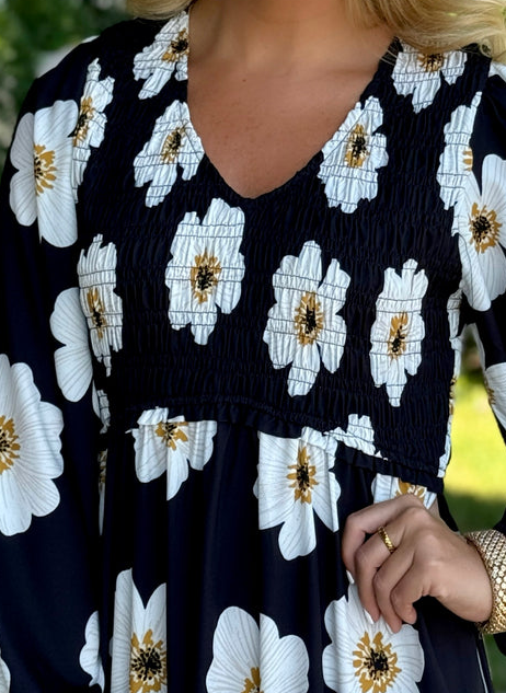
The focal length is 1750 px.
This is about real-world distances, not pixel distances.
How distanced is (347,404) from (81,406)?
0.96 ft

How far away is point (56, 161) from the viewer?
6.13 feet

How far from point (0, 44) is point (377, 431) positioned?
3.03 meters

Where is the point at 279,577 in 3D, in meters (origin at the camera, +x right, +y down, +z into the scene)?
(0.03, 0.23, 1.73)

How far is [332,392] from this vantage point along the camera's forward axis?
5.72 feet

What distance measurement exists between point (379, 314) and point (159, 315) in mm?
222

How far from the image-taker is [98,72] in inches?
75.5

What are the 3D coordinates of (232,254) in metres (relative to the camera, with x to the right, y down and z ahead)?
(-0.02, -0.09, 1.76)

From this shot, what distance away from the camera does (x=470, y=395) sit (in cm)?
830

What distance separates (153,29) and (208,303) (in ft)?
1.26

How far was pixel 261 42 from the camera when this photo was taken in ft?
6.23

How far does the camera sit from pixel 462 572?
5.63 ft

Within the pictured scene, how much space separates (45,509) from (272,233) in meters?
0.38

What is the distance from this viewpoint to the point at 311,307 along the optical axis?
1736mm

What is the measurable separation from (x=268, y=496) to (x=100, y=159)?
406 mm

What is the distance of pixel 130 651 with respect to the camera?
1.82m

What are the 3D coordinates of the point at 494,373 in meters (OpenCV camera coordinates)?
(0.26, 0.03, 1.86)

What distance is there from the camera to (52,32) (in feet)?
15.7
